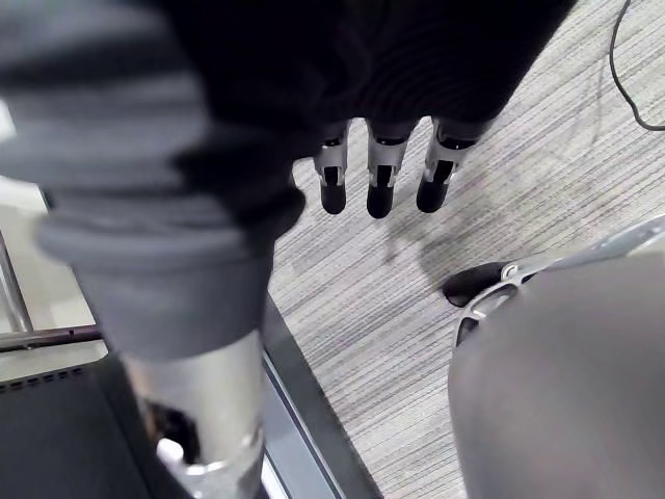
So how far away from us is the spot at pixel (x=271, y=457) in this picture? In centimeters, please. 47.6 cm
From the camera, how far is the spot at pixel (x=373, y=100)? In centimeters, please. 8.1 cm
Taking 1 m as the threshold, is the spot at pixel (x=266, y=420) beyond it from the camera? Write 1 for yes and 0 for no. 0
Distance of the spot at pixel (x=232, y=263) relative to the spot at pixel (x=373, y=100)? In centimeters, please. 5.7 cm
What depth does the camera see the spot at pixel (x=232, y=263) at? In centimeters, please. 5.7 cm
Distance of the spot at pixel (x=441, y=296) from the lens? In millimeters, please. 572 mm
